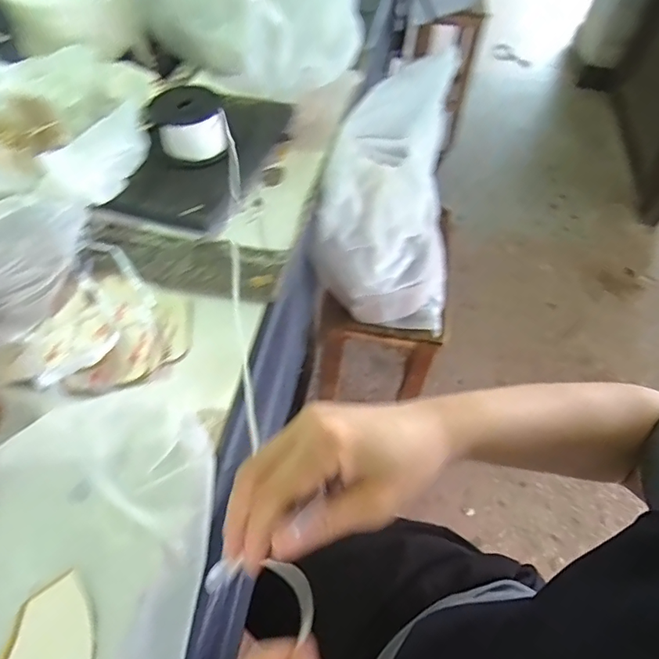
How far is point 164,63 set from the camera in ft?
2.771

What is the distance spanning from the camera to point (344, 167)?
67.0cm

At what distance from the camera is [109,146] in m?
0.557

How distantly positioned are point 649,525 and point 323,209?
1.716 feet

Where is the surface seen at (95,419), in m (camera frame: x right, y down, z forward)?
(-0.199, 0.077, 0.414)

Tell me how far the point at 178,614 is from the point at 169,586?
0.066ft

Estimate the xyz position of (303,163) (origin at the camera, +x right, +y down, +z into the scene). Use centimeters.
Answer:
(-3.5, -22.4, 65.7)

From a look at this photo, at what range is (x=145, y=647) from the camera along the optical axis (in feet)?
1.107

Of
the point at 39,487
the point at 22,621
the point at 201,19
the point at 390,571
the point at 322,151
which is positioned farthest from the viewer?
the point at 201,19

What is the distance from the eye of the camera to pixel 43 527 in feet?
1.241

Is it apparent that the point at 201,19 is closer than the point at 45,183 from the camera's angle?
No

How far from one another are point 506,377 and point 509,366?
3.7 cm

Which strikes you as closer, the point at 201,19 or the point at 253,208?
the point at 253,208

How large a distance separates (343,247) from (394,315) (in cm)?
16.9

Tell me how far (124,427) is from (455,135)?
1912 millimetres

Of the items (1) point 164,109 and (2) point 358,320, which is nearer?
(1) point 164,109

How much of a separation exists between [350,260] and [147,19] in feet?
1.789

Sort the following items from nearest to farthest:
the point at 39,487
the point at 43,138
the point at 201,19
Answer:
the point at 39,487 → the point at 43,138 → the point at 201,19

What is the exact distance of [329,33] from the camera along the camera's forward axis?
632mm

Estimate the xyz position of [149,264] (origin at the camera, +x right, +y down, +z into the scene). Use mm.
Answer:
(-205, -74, 554)

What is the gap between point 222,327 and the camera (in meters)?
0.520

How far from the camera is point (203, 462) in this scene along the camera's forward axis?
1.343 ft

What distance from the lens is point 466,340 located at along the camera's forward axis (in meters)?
1.544
